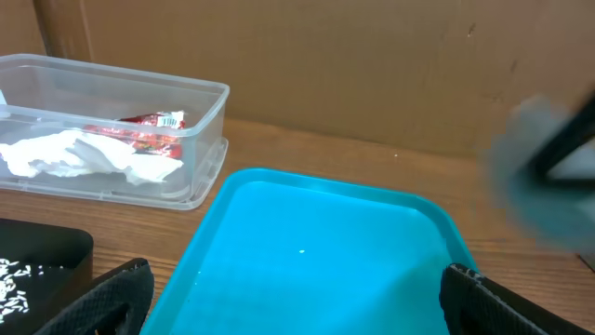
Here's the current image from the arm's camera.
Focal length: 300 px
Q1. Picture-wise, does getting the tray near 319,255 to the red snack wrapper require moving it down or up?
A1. Up

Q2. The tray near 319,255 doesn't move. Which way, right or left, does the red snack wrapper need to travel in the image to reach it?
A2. Right

